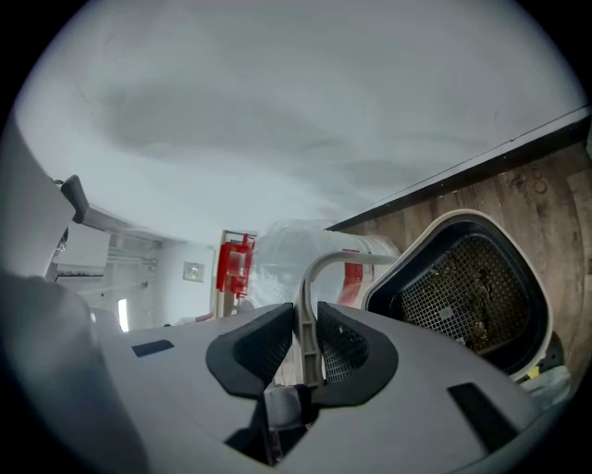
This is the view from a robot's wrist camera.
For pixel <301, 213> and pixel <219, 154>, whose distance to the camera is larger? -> pixel <301, 213>
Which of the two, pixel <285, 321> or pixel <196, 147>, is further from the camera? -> pixel <196, 147>
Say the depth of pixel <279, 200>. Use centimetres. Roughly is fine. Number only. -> 51
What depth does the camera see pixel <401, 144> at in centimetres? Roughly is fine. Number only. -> 19
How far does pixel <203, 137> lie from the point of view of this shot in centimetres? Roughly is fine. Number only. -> 23
